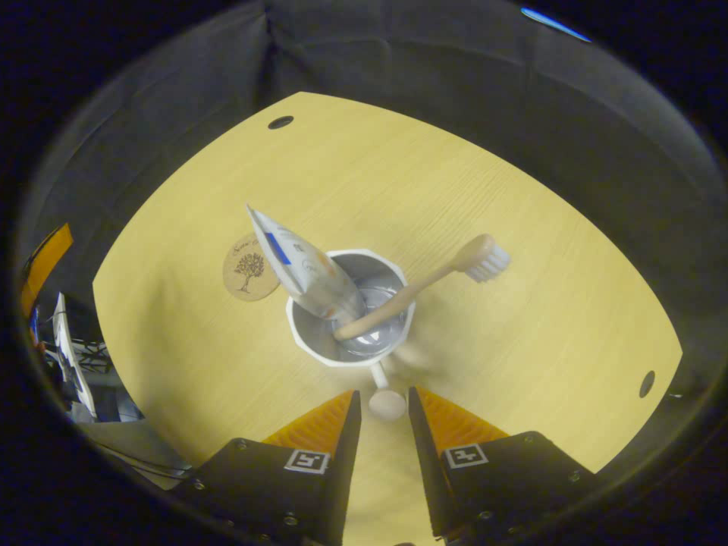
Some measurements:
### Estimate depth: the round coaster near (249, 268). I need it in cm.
Depth: 31.5 centimeters.

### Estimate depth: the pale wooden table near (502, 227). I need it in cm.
Depth: 27.1 centimeters.

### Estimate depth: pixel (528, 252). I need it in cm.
Depth: 25.1 centimeters.

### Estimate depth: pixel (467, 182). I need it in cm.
Depth: 30.7 centimeters.

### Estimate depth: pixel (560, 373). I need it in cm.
Depth: 18.6 centimeters.

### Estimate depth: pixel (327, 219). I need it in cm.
Depth: 32.0 centimeters.

